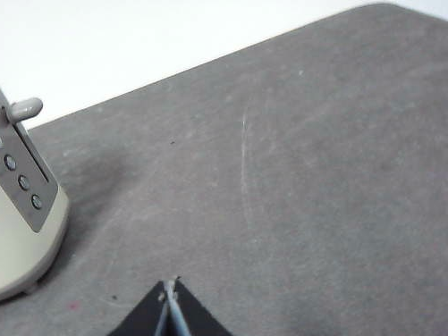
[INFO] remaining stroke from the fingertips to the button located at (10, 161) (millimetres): 233
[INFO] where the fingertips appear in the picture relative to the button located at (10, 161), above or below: below
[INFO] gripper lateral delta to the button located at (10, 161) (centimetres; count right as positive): -13.5
